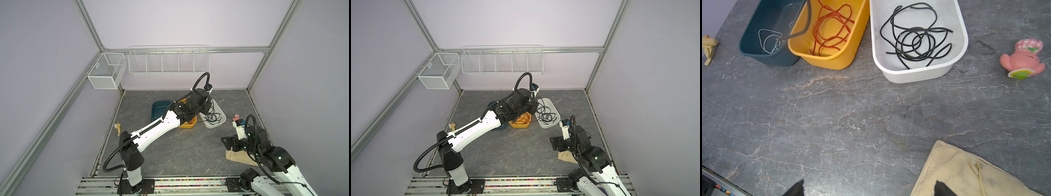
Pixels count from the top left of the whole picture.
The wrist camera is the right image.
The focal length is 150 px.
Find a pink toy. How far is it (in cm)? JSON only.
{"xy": [1023, 60], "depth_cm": 24.7}
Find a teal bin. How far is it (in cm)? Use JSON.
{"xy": [763, 11], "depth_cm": 45.0}
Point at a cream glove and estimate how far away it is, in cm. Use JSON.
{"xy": [976, 185], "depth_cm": 23.4}
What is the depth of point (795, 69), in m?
0.414
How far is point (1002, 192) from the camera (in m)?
0.221
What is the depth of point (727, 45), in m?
0.534
